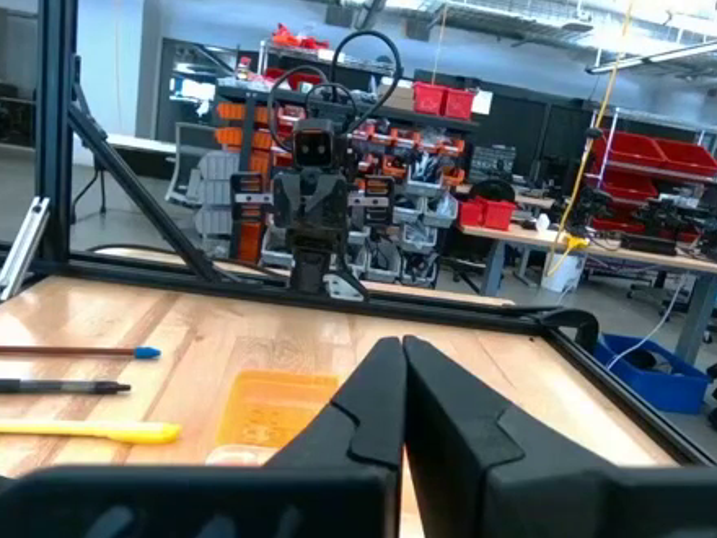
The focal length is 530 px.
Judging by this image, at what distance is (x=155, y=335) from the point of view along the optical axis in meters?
0.59

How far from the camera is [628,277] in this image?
4285 millimetres

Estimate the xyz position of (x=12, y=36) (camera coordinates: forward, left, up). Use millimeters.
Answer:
(4376, 2960, 1983)

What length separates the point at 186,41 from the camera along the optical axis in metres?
4.58

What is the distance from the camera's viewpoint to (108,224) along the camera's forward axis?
3399 millimetres

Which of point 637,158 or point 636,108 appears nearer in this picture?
point 637,158

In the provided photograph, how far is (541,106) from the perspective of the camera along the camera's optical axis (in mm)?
4085

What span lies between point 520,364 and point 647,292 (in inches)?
158.50

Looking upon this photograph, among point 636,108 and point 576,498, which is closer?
point 576,498

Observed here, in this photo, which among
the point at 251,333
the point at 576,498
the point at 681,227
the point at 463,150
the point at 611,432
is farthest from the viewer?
the point at 681,227

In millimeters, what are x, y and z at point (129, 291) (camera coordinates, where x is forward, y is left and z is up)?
(706, 311, -30)

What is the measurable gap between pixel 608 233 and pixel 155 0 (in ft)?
13.66

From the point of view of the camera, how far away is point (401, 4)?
15.036ft

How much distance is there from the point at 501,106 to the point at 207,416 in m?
4.08

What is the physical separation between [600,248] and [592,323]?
68.88 inches

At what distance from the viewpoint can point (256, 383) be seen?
50.8 centimetres

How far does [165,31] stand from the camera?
4568mm

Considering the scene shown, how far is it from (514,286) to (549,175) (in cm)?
87.6

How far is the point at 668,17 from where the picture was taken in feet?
14.32

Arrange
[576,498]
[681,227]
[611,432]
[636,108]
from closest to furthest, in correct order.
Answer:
[576,498], [611,432], [681,227], [636,108]

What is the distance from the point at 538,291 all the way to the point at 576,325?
305.0 cm

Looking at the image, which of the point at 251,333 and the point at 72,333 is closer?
the point at 72,333

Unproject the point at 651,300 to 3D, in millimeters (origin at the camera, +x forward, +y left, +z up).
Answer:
(4053, -2237, -243)
